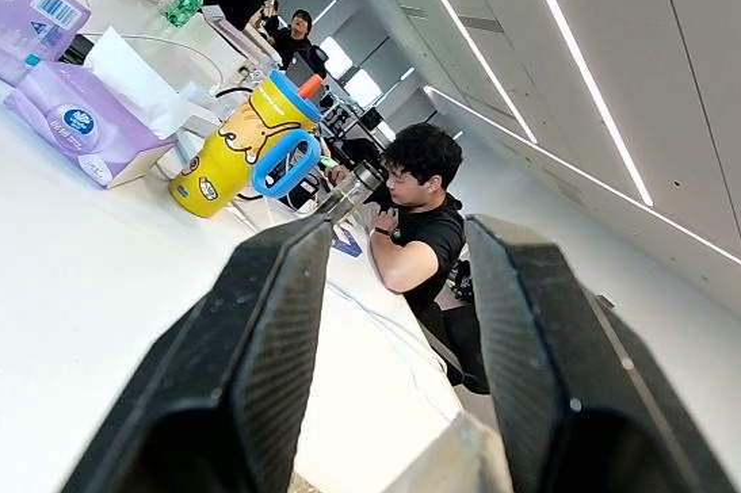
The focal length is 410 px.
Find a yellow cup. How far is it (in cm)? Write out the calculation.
Location: (266, 129)
Edge pixels: (199, 215), (310, 102)
Size in the image = sqrt((310 - 199)^2 + (215 - 102)^2) = 158 px
Real size: about 20.3 cm
Distance from the camera = focal length * real size / size in the image = 410 * 20.3 / 158 = 52.7 cm
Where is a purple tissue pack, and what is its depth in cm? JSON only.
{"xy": [12, 16], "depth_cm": 38.2}
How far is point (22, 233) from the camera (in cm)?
30.2
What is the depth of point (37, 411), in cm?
22.5
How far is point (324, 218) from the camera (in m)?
0.09
